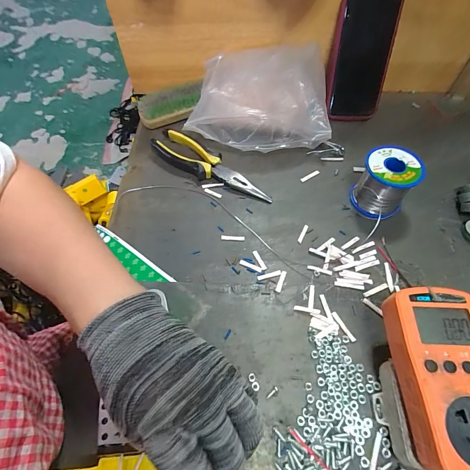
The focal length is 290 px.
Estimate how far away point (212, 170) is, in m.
0.404
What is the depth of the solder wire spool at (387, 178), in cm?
37.1
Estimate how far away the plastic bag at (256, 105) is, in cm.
45.0
